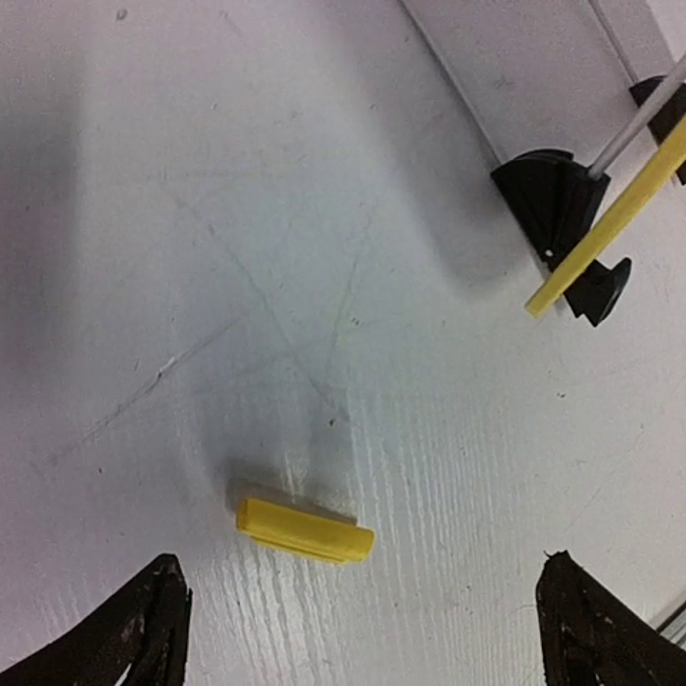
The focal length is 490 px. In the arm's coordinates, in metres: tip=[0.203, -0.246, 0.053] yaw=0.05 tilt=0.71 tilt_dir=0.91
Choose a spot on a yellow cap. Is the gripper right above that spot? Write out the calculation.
Yellow cap: at (280, 528)
Going straight down, the gripper lands at: (292, 521)
Error right in the picture ≈ -0.003 m
Error up in the picture ≈ -0.002 m
Picture right, in the arm's axes = (cos(yaw), sin(yaw)) = (cos(0.05), sin(0.05)) = (0.999, 0.050)
Picture up, in the arm's axes = (-sin(yaw), cos(yaw)) = (-0.050, 0.999)
Move = error right × picture right + error up × picture up = -0.003 × (0.999, 0.050) + (-0.002) × (-0.050, 0.999) = (-0.003, -0.002) m
Goal = tip + move = (0.203, -0.246) + (-0.003, -0.002) = (0.200, -0.248) m
Distance to move = √((-0.003)² + (-0.002)²) = 0.004 m
Lined up (within 0.02 m)? 0.004 < 0.02, so yes
